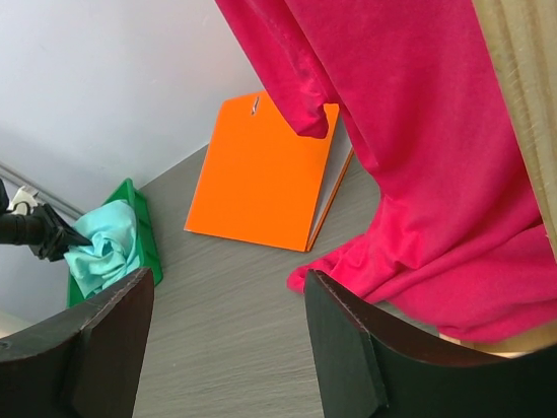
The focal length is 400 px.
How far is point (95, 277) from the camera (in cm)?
80.9
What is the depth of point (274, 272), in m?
0.589
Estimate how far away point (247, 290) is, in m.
0.609
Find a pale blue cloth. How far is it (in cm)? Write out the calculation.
Position in the image: (97, 264)
Edge pixels: (69, 265), (135, 229)
Apparent size = sqrt((135 - 69)^2 + (265 - 229)^2) = 75 px
Physical size ≈ 15.4 cm
Depth = focal length * physical size / apparent size = 400 * 15.4 / 75 = 82.1 cm
